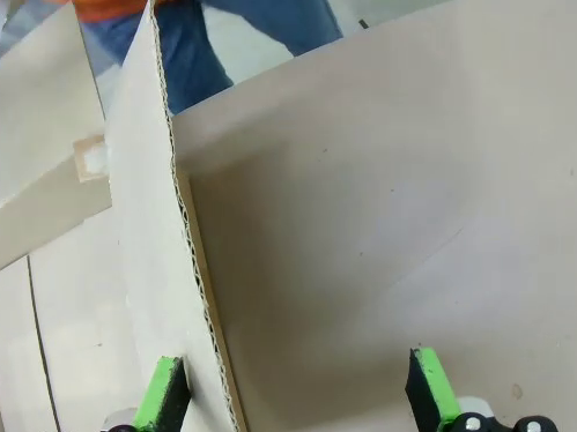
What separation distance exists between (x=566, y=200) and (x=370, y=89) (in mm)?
173

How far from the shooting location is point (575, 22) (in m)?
0.276

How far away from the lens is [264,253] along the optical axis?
0.320m

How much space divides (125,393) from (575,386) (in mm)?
365

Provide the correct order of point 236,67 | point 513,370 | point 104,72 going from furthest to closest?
1. point 104,72
2. point 236,67
3. point 513,370

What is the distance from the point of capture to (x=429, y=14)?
31.9cm

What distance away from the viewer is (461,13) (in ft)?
1.020

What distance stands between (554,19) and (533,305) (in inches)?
9.60

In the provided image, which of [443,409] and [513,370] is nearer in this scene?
[443,409]

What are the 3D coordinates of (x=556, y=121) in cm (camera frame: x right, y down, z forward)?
(20.4, -7.5, 26.8)

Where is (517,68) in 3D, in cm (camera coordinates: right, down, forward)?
(18.2, -12.0, 28.6)

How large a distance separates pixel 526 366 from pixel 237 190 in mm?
259

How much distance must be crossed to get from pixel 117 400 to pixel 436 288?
0.289 metres

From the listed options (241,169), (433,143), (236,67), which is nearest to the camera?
(433,143)

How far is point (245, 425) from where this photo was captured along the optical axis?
0.294 meters

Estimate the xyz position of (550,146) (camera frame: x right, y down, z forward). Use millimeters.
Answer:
(195, -55, 267)

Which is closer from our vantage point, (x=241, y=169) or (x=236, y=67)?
(x=241, y=169)

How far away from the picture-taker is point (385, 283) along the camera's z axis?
0.286 metres

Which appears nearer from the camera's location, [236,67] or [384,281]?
[384,281]

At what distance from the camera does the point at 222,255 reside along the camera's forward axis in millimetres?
331

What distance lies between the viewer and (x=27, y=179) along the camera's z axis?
0.952 ft

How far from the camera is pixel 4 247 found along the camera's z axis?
1.225 ft

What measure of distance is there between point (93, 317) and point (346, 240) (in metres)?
0.246
